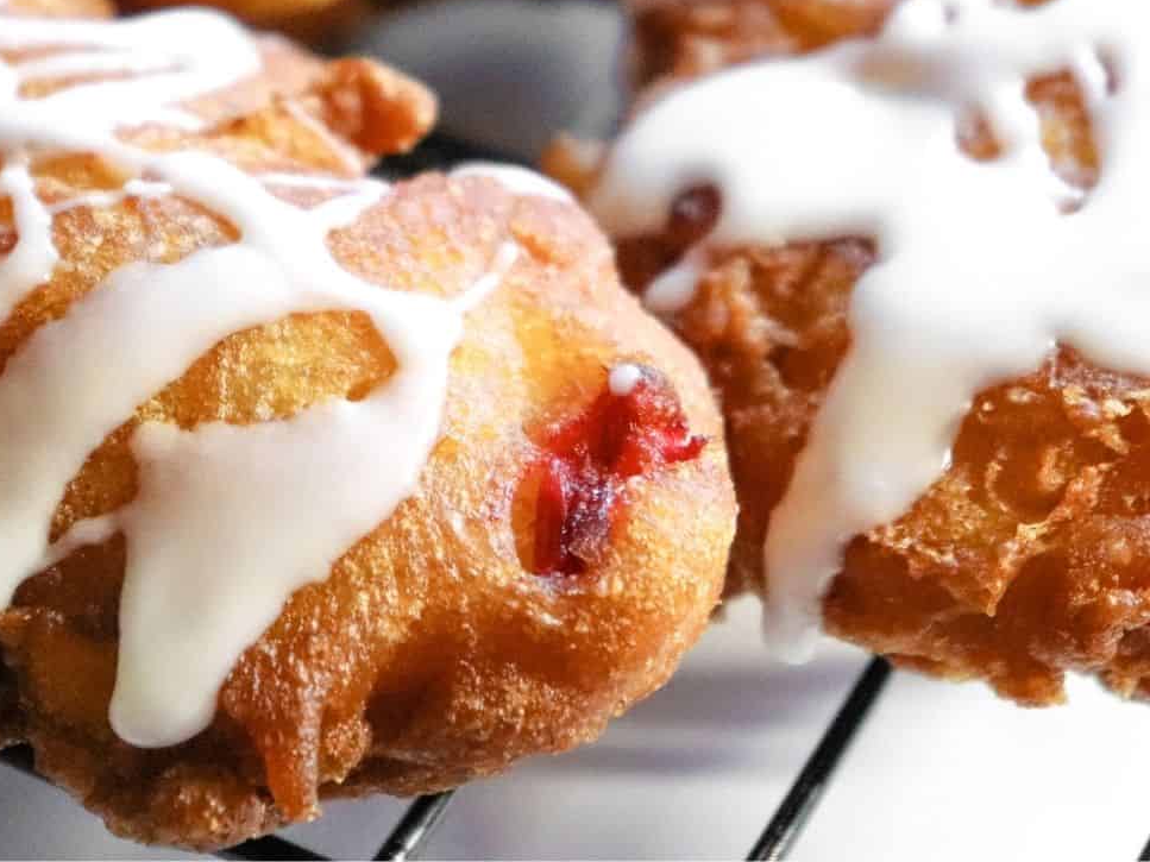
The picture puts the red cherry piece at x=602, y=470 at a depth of 7.4 inches.
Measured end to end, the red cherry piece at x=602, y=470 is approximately 0.6 inches.
